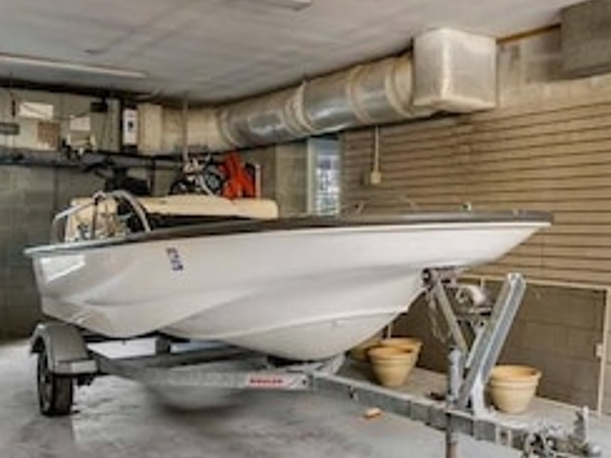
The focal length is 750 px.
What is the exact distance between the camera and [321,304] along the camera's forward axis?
333 cm

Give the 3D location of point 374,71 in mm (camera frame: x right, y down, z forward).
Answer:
(561, -1235, 5813)

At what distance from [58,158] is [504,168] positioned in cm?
462

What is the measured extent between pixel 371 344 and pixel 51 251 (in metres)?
2.53

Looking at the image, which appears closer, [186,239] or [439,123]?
[186,239]

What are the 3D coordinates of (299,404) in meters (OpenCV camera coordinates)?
(-0.02, 1.16, 5.04)

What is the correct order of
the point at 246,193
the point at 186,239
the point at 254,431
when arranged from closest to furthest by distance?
the point at 186,239 < the point at 254,431 < the point at 246,193

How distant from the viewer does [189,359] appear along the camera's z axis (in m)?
4.45

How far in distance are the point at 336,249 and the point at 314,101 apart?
374cm

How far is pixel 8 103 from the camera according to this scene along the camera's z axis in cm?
708

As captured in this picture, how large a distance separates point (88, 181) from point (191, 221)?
5037 mm

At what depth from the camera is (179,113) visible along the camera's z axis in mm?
8009

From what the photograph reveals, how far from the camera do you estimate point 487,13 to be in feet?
15.8

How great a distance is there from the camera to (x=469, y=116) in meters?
5.79

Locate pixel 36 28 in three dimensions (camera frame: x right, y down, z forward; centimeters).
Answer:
(-185, -141, 550)

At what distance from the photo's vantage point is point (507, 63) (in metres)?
5.44

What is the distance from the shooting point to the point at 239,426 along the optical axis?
4.59 meters

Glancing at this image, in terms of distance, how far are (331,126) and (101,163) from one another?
9.87 ft

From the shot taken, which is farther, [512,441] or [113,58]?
[113,58]

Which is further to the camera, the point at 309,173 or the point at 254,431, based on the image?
the point at 309,173

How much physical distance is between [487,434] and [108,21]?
152 inches

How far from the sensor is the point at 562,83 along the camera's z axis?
16.5 feet

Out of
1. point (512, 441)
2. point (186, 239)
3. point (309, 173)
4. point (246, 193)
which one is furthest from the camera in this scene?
point (309, 173)
